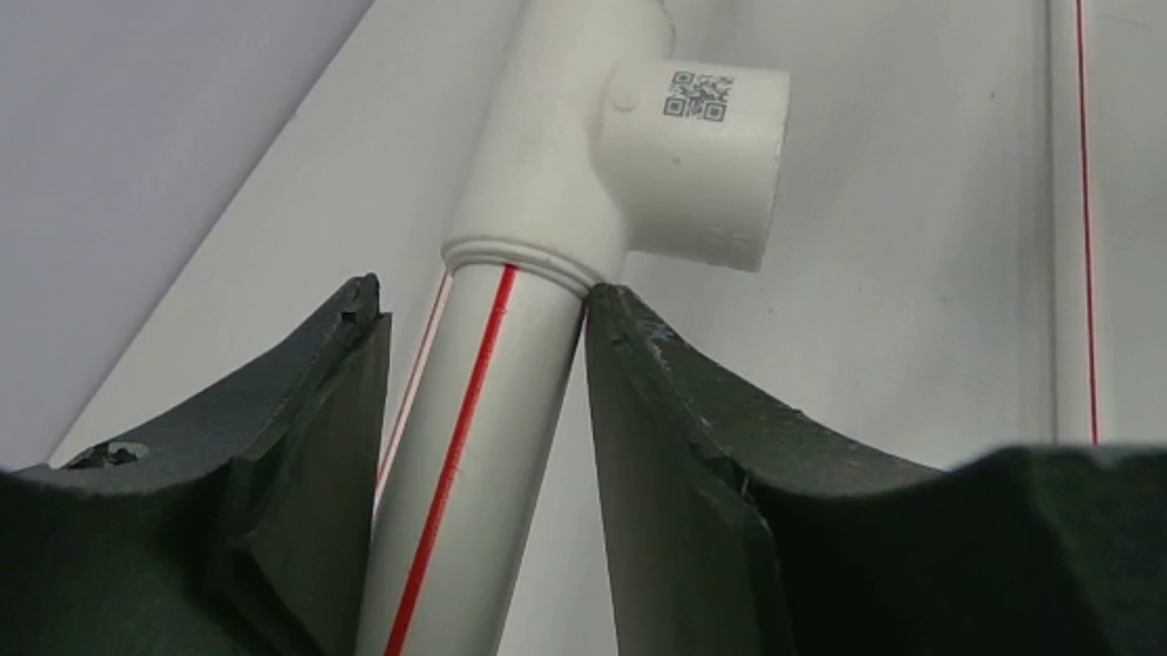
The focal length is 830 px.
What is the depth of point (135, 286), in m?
0.622
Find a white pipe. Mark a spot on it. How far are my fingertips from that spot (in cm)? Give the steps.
Where the fingertips would meet: pixel (493, 303), depth ≈ 14.9 cm
White pipe: pixel (461, 489), depth ≈ 11.9 cm
Forward = object depth - fingertip depth = 11.9 - 14.9 = -3.0 cm
Right of the fingertips ≈ -0.4 cm
Down from the fingertips ≈ 2.4 cm
Distance = √(forward² + right² + down²) = √((-3.0)² + (-0.4)² + 2.4²) = 3.9 cm
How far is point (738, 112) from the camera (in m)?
0.130
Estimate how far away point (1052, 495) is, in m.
0.034
